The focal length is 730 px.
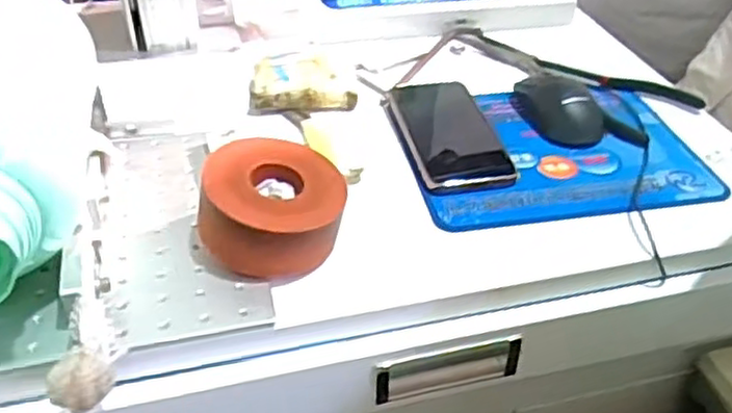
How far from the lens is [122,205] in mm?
570

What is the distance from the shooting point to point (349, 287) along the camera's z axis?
50.8cm

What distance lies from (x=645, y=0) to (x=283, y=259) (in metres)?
0.92

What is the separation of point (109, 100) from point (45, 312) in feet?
0.89

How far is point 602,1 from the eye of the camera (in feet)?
3.89

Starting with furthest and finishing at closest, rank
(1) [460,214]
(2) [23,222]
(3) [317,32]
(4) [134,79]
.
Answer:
(3) [317,32]
(4) [134,79]
(1) [460,214]
(2) [23,222]

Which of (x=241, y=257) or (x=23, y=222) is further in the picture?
(x=241, y=257)

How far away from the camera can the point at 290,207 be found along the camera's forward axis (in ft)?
1.66

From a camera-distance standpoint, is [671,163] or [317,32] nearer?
[671,163]

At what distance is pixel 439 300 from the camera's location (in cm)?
50.8

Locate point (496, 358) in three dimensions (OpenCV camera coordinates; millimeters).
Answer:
(97, 113, 534)

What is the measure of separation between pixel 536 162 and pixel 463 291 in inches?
6.68

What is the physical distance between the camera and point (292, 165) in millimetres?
526

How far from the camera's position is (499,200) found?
1.910 ft

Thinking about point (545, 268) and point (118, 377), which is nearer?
point (118, 377)

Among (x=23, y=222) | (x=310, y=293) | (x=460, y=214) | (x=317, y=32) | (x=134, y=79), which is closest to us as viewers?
(x=23, y=222)

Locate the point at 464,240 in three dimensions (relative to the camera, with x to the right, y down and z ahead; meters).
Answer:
(0.075, 0.026, 0.548)

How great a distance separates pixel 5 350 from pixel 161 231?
0.13 metres

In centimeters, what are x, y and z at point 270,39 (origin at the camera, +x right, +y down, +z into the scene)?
(-10.4, -18.4, 81.1)

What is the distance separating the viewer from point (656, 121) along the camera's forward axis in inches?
26.67

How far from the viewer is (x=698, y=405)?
614mm

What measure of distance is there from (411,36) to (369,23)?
0.162 feet

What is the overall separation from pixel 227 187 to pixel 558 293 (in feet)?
0.82
